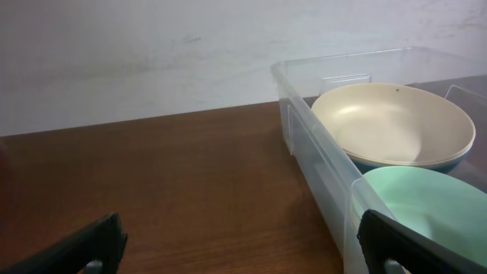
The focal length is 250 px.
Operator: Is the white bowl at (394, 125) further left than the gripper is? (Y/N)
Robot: N
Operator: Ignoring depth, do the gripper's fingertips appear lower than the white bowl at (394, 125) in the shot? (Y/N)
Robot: Y.
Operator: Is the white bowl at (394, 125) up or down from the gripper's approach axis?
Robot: Shift down.
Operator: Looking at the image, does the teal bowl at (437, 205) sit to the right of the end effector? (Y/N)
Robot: Y
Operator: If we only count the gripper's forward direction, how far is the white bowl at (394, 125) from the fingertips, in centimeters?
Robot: Approx. 30 cm.
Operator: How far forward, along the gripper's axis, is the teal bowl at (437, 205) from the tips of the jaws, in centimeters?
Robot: 13 cm from the fingertips.
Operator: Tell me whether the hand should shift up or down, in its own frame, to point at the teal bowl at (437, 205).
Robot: Move the gripper down.
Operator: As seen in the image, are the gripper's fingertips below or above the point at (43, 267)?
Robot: The gripper's fingertips appear above the point at (43, 267) in the image.
